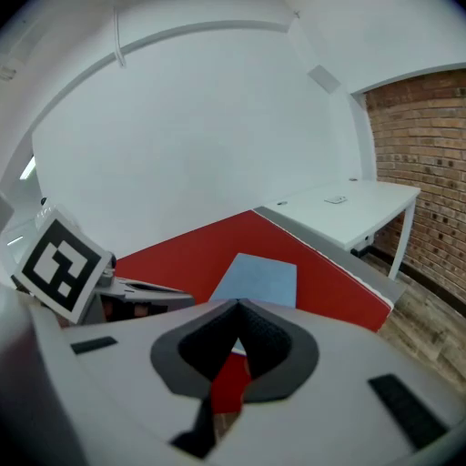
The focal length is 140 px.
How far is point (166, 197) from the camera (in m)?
0.75
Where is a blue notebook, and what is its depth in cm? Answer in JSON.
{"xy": [256, 278], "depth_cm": 28.5}
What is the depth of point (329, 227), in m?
0.42
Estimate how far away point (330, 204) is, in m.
0.58
